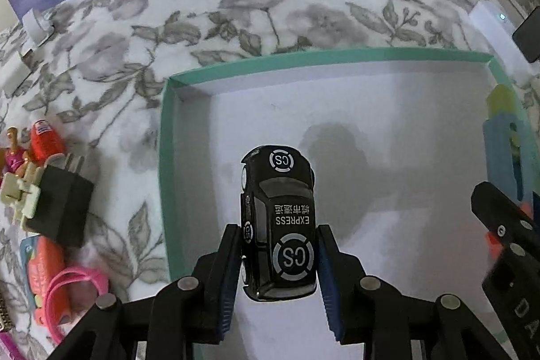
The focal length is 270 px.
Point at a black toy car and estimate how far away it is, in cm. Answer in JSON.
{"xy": [277, 176], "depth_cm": 11.5}
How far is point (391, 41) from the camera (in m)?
0.219
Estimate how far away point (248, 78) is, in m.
0.185
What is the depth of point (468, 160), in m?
0.179
